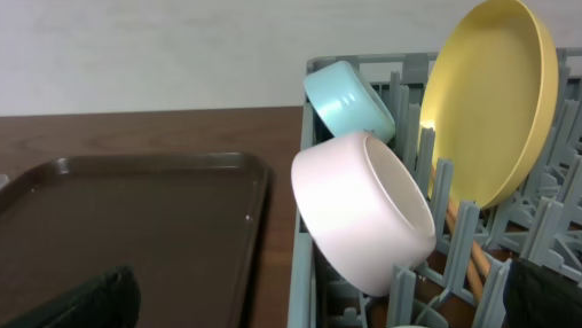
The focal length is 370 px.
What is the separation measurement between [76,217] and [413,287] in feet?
1.167

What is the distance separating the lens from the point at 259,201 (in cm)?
39.8

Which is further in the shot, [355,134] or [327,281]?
[327,281]

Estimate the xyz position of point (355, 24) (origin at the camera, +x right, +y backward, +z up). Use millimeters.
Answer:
(98, -550, 209)

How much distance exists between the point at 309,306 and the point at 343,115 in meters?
0.219

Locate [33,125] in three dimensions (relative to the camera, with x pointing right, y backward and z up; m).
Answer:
(-0.415, -0.623, 0.063)

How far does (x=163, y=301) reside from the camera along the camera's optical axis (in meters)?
0.302

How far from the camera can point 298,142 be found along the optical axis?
51.4 cm

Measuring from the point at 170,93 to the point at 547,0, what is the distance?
0.596 metres

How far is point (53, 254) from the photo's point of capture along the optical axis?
14.07 inches

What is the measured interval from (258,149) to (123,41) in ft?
0.939

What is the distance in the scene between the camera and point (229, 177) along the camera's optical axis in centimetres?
44.7

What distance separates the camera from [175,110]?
63.9 centimetres

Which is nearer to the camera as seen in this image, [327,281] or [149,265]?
[327,281]

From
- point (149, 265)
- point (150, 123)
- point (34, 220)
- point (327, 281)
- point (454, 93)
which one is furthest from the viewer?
point (150, 123)

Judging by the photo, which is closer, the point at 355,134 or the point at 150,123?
the point at 355,134

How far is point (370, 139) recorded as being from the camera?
0.855 feet

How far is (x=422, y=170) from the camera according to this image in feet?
1.136

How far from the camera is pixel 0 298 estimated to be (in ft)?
1.044

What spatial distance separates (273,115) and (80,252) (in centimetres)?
33.4

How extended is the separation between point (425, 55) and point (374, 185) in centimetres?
34.2

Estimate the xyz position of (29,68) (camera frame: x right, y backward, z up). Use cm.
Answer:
(-42.1, -62.0, 15.5)

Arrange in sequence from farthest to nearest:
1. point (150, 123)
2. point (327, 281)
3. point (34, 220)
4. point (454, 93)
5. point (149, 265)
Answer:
point (150, 123) > point (34, 220) > point (454, 93) > point (149, 265) > point (327, 281)
